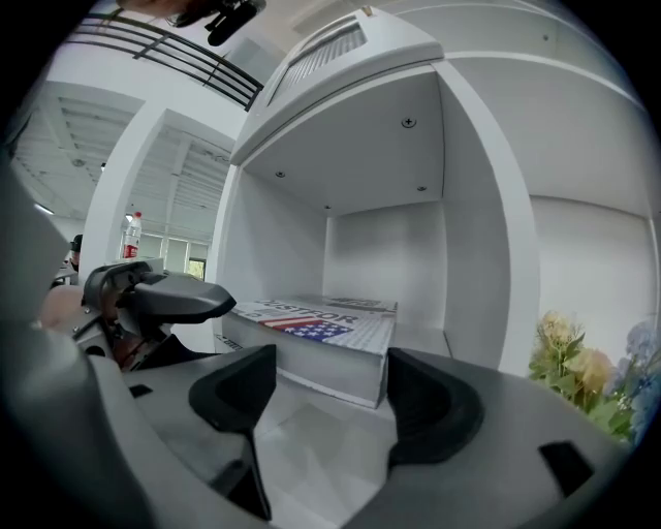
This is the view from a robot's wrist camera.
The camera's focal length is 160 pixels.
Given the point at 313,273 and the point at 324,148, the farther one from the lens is the point at 313,273.
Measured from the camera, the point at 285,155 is 18 cm away.
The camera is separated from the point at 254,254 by 23 cm.
